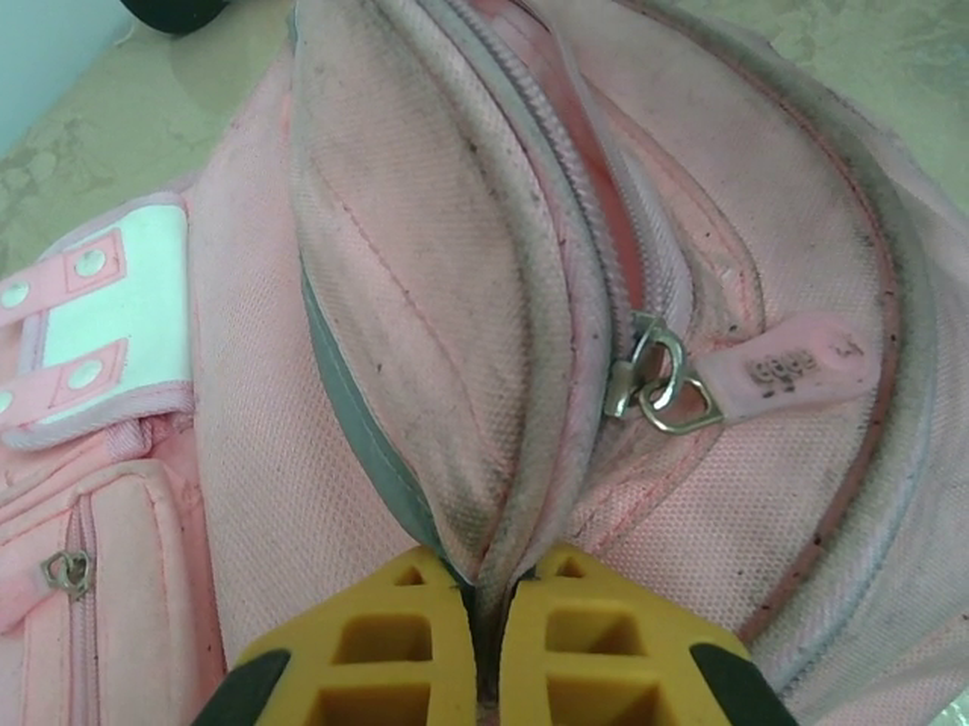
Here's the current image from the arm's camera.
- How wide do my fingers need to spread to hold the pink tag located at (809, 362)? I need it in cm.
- The pink tag located at (809, 362): about 1.2 centimeters.
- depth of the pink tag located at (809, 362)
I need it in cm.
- Looks like 8.7 centimeters.
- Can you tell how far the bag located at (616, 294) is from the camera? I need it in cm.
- Estimated at 8.4 centimeters.
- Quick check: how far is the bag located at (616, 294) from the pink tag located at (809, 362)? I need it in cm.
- About 3.1 centimeters apart.
